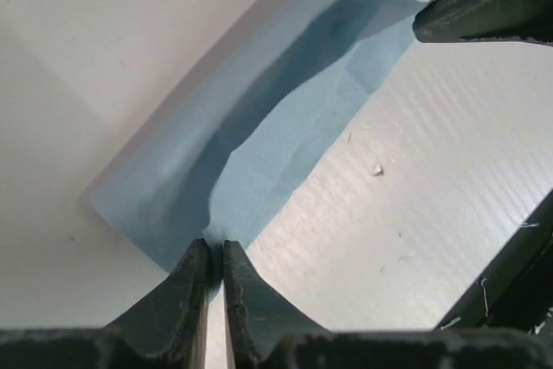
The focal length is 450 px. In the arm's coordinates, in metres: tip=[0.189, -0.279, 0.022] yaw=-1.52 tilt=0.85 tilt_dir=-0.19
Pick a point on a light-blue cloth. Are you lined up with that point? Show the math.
Light-blue cloth: at (209, 178)
Where the gripper would land if lowered vertically: (205, 244)
Error right in the image ≈ 0.001 m
Error up in the image ≈ 0.023 m
Image right, in the arm's axes = (cos(yaw), sin(yaw)) = (cos(-1.52), sin(-1.52)) = (0.051, -0.999)
Image up, in the arm's axes = (-sin(yaw), cos(yaw)) = (0.999, 0.051)
Move = error right × image right + error up × image up = 0.001 × (0.051, -0.999) + 0.023 × (0.999, 0.051) = (0.023, 0.000) m
Goal = tip + move = (0.189, -0.279) + (0.023, 0.000) = (0.212, -0.279) m
Distance to move = √(0.023² + 0.000²) = 0.023 m
Lined up (within 0.02 m)? 0.023 ≥ 0.02, so no
